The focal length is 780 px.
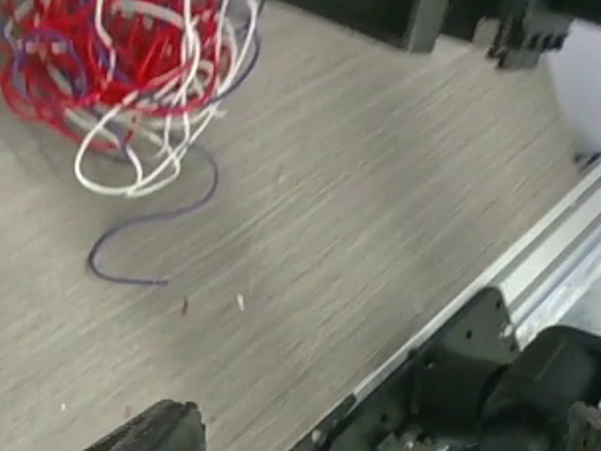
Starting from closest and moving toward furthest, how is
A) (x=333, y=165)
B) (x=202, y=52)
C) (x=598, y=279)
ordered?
1. (x=202, y=52)
2. (x=333, y=165)
3. (x=598, y=279)

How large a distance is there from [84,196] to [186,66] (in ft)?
0.278

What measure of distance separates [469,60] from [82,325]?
336 mm

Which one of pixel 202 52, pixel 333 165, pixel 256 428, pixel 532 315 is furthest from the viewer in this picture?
pixel 532 315

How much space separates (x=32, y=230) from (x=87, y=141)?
0.048 metres

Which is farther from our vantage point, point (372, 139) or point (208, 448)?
point (372, 139)

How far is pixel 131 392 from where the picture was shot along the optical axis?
398 mm

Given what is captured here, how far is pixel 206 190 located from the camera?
0.428 m

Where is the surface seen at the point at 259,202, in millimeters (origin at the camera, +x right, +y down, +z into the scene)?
(-22, -12, 450)

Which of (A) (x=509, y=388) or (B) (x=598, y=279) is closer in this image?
(A) (x=509, y=388)

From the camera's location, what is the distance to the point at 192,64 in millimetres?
350

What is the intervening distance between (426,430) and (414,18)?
341mm

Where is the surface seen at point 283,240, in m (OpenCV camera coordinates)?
(-0.009, 0.009, 0.460)

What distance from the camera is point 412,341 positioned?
0.529 meters

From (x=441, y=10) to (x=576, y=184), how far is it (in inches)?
18.22

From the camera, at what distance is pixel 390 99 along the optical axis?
1.696 feet

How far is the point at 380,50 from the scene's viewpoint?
0.511 metres

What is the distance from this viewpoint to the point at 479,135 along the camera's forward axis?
1.885 feet

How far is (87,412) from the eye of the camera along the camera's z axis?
383 millimetres

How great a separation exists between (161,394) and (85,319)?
0.187 feet

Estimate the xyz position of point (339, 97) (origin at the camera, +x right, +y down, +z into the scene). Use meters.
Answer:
(0.025, -0.077, 0.488)

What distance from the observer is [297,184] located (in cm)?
46.7

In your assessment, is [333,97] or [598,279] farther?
[598,279]
